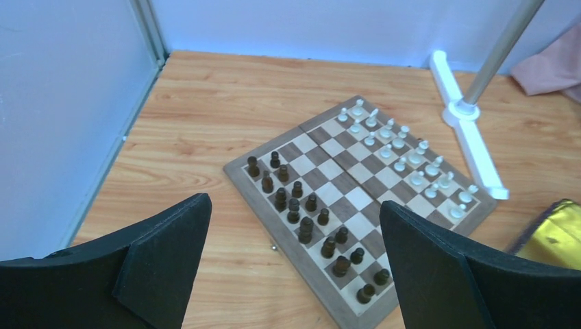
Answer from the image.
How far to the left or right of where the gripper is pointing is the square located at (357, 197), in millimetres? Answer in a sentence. The horizontal offset in the image from the tool tip to the square located at (357, 197) is 85 mm to the right.
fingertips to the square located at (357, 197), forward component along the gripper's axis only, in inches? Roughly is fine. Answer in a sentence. Projected onto the approach axis, the distance from the fingertips to the square located at (357, 197) comes to 6 in.
